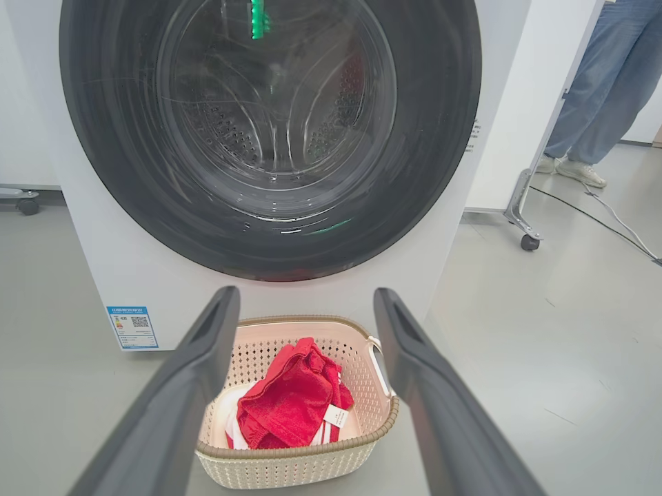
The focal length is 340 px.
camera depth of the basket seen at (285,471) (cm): 38
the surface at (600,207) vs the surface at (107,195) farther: surface at (600,207)
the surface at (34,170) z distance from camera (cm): 98
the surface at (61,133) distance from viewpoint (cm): 39
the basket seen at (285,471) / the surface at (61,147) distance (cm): 48
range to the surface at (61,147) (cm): 39
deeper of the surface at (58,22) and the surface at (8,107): surface at (8,107)
